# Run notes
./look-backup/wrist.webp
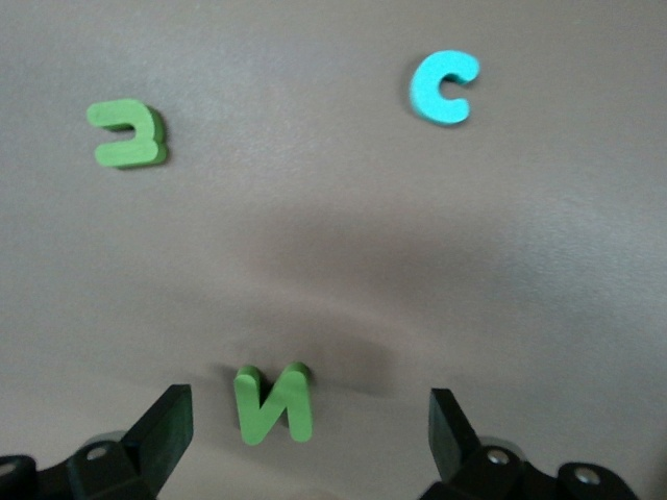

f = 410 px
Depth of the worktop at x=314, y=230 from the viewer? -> 16.0 cm
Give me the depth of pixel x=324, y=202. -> 15.8 cm
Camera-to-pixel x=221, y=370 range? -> 17.0 cm
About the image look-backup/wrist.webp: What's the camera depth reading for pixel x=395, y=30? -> 14.8 cm
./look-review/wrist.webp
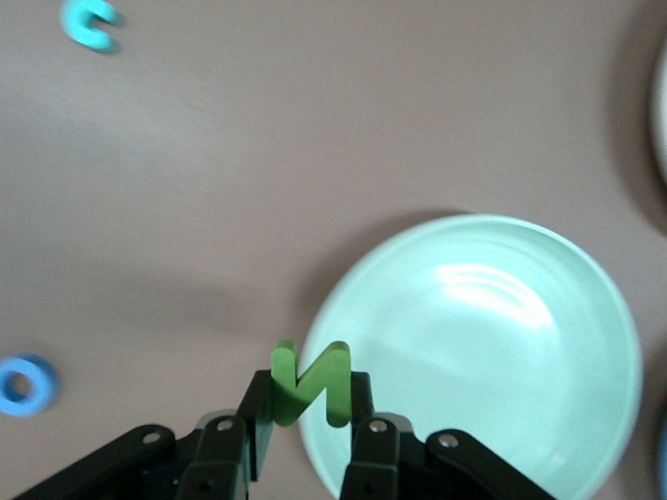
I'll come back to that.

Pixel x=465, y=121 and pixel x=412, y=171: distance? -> 4.4 cm
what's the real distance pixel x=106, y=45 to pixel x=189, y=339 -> 16.5 cm
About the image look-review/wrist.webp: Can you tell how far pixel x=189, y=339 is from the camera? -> 23.5 cm
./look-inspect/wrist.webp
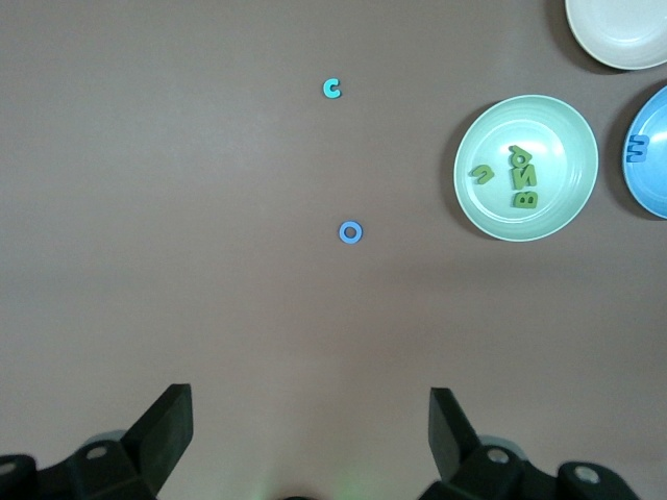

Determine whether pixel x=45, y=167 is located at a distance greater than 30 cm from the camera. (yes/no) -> yes
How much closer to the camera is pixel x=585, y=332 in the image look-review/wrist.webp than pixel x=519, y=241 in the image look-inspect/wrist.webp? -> 32.8 cm
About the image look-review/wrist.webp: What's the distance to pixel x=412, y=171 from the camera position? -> 24.0 cm
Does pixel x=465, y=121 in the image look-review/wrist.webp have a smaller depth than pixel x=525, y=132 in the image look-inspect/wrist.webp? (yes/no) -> yes
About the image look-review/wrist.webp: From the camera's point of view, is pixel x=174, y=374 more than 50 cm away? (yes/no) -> no
